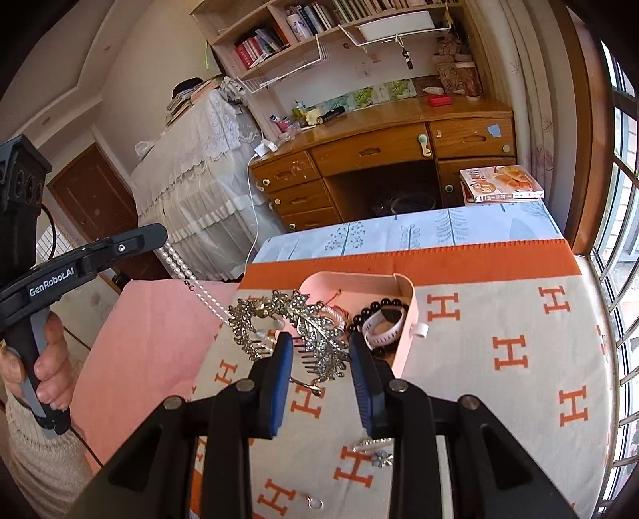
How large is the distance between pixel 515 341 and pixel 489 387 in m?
0.07

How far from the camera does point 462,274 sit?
31.8cm

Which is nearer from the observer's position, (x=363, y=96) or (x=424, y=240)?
(x=424, y=240)

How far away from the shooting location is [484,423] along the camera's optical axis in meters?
0.05

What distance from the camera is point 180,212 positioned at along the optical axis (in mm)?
1405

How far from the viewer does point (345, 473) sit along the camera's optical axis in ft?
0.69

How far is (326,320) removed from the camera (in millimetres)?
111

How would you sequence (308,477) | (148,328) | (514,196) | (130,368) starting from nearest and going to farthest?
(308,477)
(514,196)
(130,368)
(148,328)

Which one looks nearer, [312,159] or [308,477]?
[308,477]

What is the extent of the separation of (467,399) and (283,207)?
1271mm

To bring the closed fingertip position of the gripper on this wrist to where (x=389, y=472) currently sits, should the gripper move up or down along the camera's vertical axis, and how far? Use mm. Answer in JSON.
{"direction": "down", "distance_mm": 177}

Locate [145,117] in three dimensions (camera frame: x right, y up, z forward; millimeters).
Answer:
(-1552, 1402, 1406)

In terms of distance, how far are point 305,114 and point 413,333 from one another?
1348 mm

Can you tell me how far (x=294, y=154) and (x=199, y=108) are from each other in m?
0.70

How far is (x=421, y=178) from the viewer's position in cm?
112.0

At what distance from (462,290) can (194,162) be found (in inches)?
57.26

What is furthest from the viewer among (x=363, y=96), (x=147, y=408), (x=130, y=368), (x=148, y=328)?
(x=363, y=96)

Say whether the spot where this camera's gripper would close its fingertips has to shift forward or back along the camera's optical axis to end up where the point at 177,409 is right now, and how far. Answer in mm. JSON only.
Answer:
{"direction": "back", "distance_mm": 68}

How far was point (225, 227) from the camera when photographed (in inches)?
53.83

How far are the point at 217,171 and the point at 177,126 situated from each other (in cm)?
55.4

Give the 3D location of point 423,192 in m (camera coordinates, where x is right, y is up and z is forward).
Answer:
(0.561, 0.451, 1.192)

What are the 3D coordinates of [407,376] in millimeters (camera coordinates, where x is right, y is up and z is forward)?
(105, -123, 264)

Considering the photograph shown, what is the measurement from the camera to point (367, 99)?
3.605 feet

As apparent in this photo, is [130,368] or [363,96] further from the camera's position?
[363,96]

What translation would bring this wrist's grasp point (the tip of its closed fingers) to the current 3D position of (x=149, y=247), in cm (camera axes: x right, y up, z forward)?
(-13.1, 5.8, 2.3)

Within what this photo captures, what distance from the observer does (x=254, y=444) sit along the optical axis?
0.28 meters

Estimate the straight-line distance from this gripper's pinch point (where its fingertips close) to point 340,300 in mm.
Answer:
260
